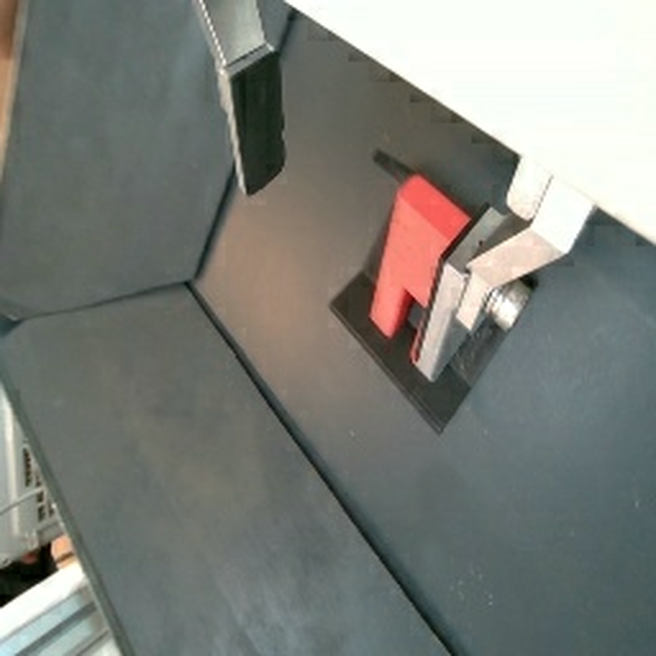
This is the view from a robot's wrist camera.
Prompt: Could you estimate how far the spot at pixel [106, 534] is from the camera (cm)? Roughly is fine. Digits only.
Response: 38

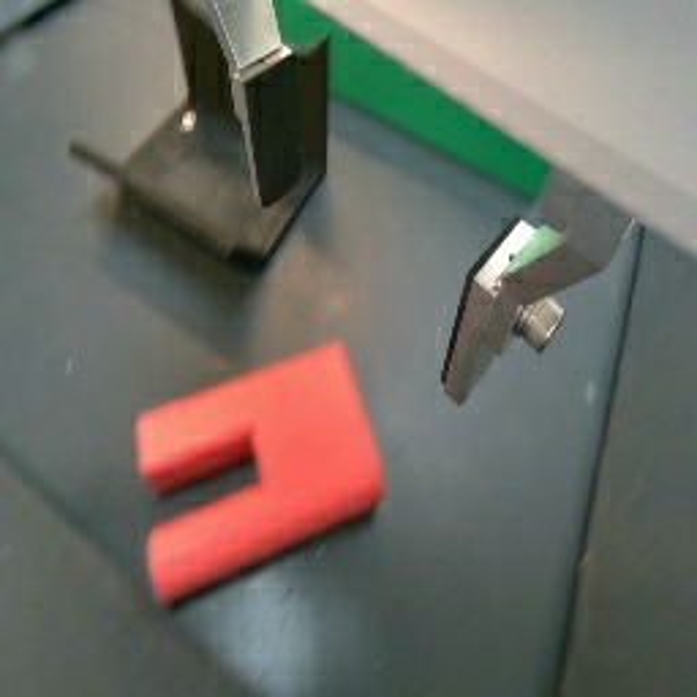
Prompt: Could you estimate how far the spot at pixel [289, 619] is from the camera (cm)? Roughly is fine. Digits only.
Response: 19

